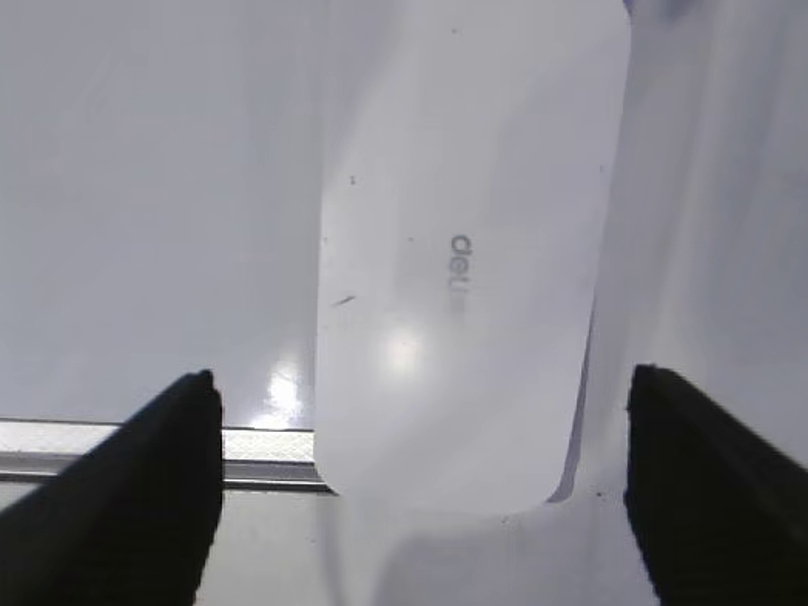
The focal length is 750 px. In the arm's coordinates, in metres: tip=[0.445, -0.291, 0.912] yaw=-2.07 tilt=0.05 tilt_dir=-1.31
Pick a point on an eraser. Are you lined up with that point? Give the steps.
Eraser: pixel (466, 225)
Where the gripper would land: (411, 286)
Error right in the image ≈ 0.012 m
Error up in the image ≈ 0.014 m
Image right, in the arm's axes = (cos(yaw), sin(yaw)) = (cos(-2.07), sin(-2.07)) = (-0.479, -0.878)
Image up, in the arm's axes = (-sin(yaw), cos(yaw)) = (0.878, -0.479)
Move = error right · image right + error up · image up = 0.012 · (-0.479, -0.878) + 0.014 · (0.878, -0.479) = (0.007, -0.017) m
Goal = tip + move = (0.445, -0.291) + (0.007, -0.017) = (0.452, -0.308) m
Distance to move = √(0.007² + (-0.017)²) = 0.018 m
Lined up (within 0.02 m)? 0.018 < 0.02, so yes
